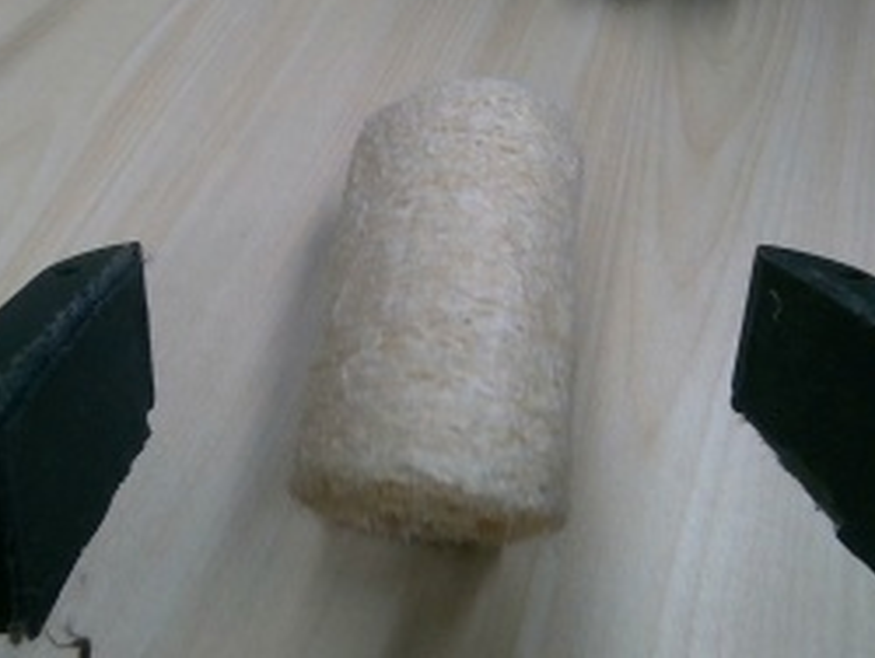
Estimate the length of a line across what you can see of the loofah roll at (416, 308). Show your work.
Real size ≈ 4.2 cm
Endpoints: (330, 303), (571, 317)
Apparent size = √((571 - 330)² + (317 - 303)²) = 241 px
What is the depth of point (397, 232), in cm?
13.1
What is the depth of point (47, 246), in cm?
18.3
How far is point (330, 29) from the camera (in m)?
0.23
